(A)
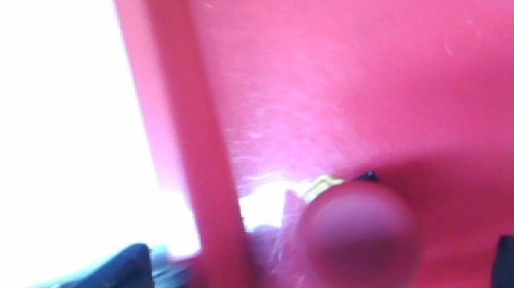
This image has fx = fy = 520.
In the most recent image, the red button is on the right.
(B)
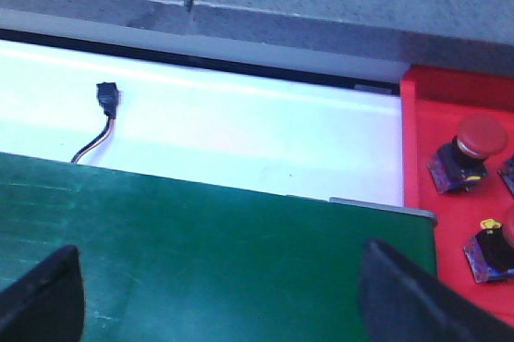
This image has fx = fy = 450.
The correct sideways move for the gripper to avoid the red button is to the left.
